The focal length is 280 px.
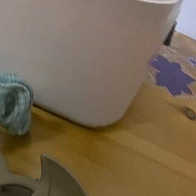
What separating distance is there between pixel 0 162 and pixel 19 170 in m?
0.05

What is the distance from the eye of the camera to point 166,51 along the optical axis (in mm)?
376

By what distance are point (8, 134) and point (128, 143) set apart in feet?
0.31

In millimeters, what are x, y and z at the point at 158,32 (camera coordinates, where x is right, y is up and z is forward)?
(39, 41, 171)

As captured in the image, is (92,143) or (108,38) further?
(92,143)

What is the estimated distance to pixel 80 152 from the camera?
0.21 meters

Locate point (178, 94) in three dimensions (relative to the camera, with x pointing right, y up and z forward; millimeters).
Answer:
(89, 6, 302)

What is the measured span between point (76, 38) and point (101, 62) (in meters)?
0.02

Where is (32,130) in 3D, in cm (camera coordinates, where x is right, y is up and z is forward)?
(-5.0, -2.5, 21.0)

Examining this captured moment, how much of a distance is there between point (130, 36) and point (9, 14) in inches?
3.03

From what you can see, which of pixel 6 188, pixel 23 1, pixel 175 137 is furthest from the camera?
pixel 175 137

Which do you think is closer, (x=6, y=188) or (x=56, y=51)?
(x=6, y=188)

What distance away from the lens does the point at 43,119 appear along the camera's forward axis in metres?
0.22

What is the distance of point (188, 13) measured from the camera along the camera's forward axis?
1.393 feet

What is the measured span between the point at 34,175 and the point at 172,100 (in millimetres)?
172

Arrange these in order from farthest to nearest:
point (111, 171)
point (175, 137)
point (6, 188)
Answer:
point (175, 137), point (111, 171), point (6, 188)

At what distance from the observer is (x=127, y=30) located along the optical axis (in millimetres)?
158

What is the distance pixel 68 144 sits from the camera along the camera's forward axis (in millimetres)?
209

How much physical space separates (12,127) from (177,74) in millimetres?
228

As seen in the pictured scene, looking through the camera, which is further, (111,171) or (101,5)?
(111,171)

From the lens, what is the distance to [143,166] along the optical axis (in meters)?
0.21

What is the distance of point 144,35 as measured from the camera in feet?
0.54

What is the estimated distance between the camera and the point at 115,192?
0.613 feet
